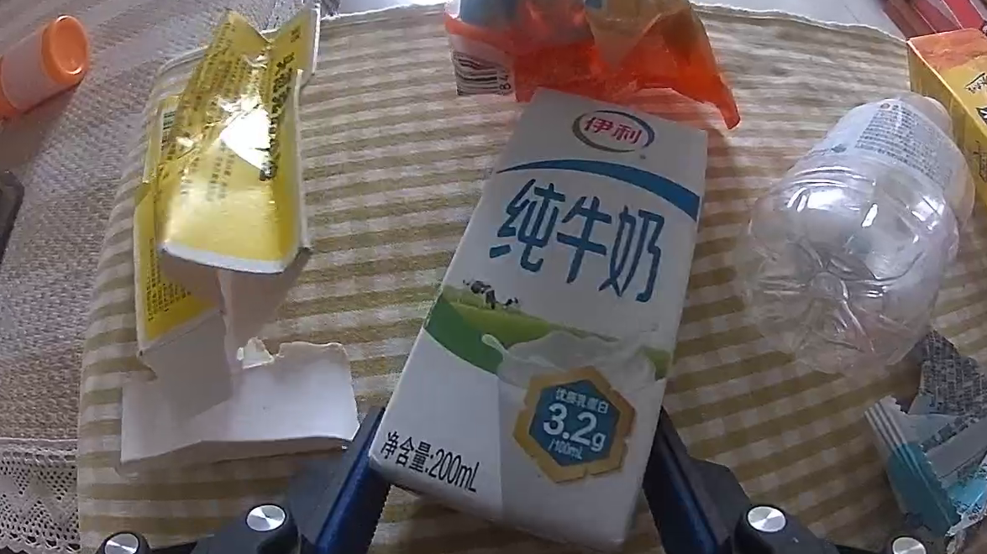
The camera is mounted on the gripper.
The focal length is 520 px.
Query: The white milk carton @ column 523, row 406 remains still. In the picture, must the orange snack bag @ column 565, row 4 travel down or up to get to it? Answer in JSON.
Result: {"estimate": "down"}
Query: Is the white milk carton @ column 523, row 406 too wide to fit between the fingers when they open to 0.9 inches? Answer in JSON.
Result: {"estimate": true}
